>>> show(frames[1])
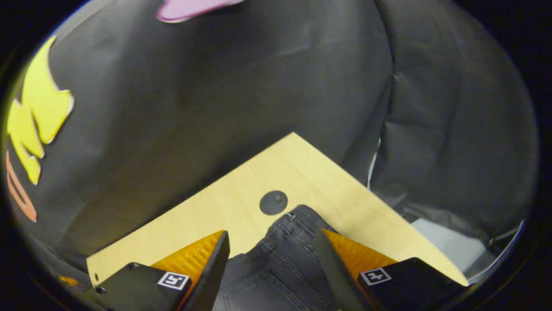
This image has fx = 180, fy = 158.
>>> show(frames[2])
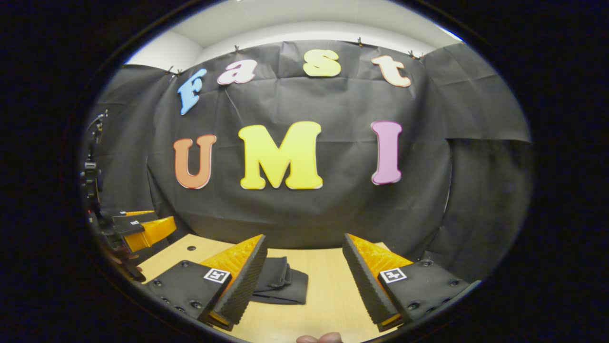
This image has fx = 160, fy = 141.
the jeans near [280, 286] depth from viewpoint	13.8 inches.
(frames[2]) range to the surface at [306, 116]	24.0 inches.
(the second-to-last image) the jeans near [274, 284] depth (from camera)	7.9 inches.
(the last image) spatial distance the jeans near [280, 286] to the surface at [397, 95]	41.6 inches.
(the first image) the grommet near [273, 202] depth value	12.8 inches.
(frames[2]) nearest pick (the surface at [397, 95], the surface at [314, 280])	The surface at [314, 280].
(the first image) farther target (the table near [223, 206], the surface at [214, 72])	The table near [223, 206].
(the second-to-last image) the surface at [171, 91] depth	10.4 inches.
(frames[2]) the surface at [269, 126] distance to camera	24.0 inches.
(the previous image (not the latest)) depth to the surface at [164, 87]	9.9 inches.
